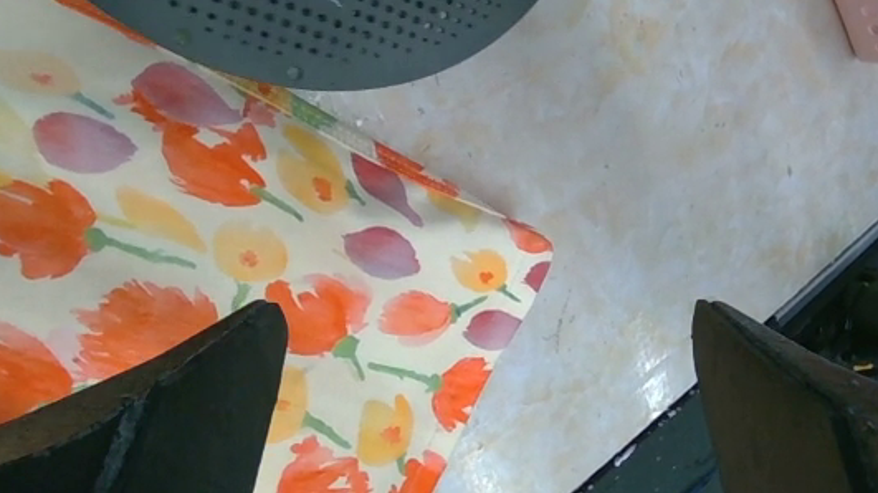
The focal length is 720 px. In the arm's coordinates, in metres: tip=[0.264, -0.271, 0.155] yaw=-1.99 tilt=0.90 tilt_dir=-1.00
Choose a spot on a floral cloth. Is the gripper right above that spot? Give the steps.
Floral cloth: pixel (48, 194)
Spot straight below the gripper: (285, 225)
Error right in the picture ≈ -0.070 m
Error up in the picture ≈ 0.014 m
Picture right, in the arm's axes = (cos(yaw), sin(yaw)) = (cos(-1.99), sin(-1.99)) = (-0.407, -0.913)
Picture up, in the arm's axes = (-sin(yaw), cos(yaw)) = (0.913, -0.407)
Move = error right × picture right + error up × picture up = -0.070 × (-0.407, -0.913) + 0.014 × (0.913, -0.407) = (0.041, 0.058) m
Goal = tip + move = (0.264, -0.271) + (0.041, 0.058) = (0.305, -0.213) m
Length of the move = √(0.041² + 0.058²) = 0.071 m
Lined up (within 0.02 m)? 0.071 ≥ 0.02, so no
